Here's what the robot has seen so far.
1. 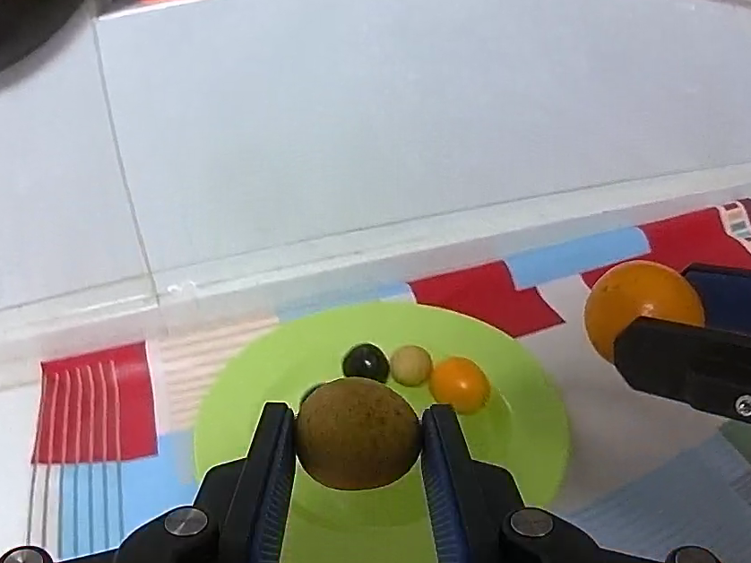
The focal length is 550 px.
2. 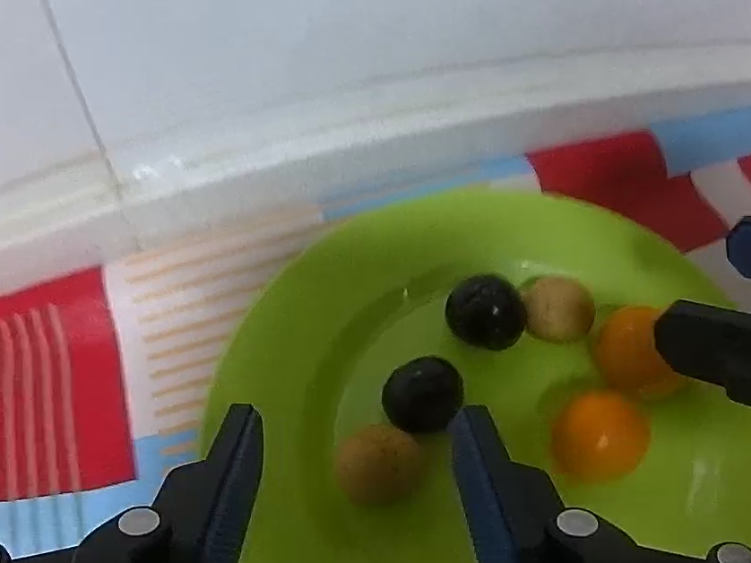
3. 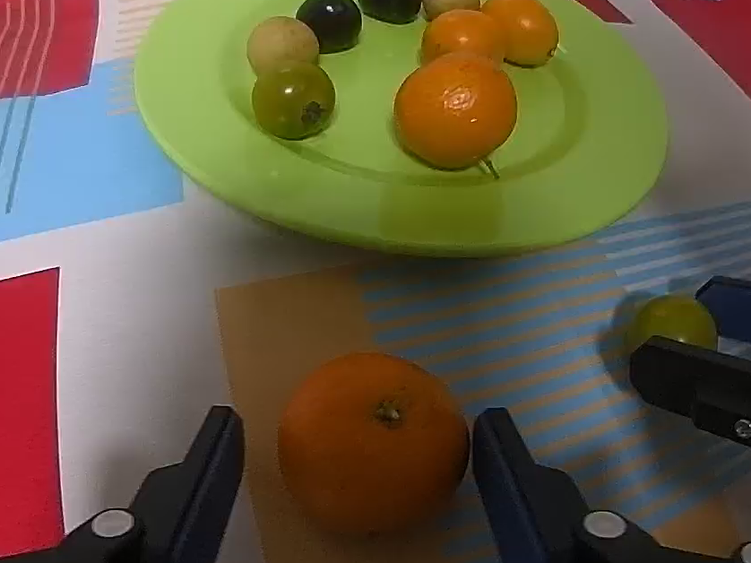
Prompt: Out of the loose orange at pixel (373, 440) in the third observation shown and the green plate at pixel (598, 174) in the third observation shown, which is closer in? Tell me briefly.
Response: Should be the loose orange.

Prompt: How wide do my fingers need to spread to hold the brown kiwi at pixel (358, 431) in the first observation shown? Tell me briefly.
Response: Probably around 26 millimetres.

